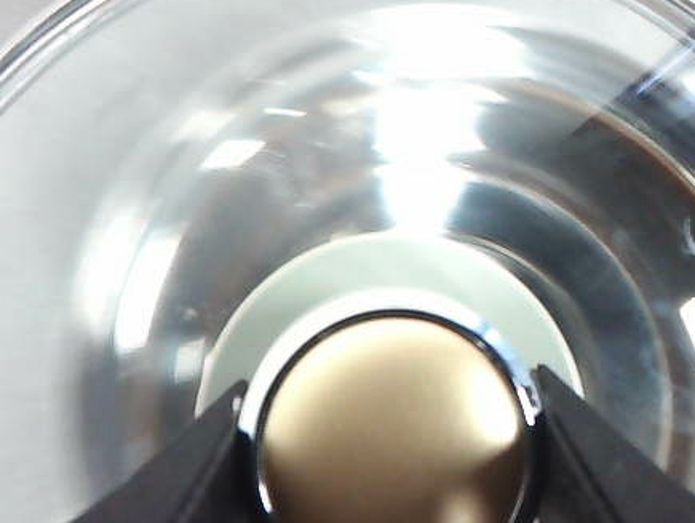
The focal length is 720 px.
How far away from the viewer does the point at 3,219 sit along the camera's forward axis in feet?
0.614

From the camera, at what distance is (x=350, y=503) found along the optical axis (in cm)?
10.5

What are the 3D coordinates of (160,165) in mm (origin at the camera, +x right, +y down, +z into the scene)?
(-52, -27, 205)

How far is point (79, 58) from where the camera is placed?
0.578 ft

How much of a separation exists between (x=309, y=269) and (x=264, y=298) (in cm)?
1.0

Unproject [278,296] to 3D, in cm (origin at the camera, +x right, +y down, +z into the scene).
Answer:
(-1.3, 0.7, 13.7)

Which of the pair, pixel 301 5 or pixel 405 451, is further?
pixel 301 5

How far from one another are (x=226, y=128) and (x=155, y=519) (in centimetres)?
13.6

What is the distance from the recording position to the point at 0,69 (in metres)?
0.171

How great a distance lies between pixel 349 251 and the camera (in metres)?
0.137

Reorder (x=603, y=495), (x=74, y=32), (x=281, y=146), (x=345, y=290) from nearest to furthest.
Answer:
1. (x=603, y=495)
2. (x=345, y=290)
3. (x=74, y=32)
4. (x=281, y=146)

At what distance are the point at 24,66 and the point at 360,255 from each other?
0.095 metres

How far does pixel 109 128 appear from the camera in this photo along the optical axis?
0.191 metres

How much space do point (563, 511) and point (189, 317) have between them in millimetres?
147

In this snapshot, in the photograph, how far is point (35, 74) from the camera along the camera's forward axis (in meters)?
0.173

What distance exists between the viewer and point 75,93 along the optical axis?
181 mm

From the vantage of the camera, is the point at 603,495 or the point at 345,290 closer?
the point at 603,495

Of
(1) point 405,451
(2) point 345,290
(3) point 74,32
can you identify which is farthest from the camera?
(3) point 74,32

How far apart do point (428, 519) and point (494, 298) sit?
48 millimetres

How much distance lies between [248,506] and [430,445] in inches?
1.10

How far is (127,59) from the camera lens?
0.593ft

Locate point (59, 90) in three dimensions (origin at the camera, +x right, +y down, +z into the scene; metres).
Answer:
(-0.069, -0.041, 0.178)
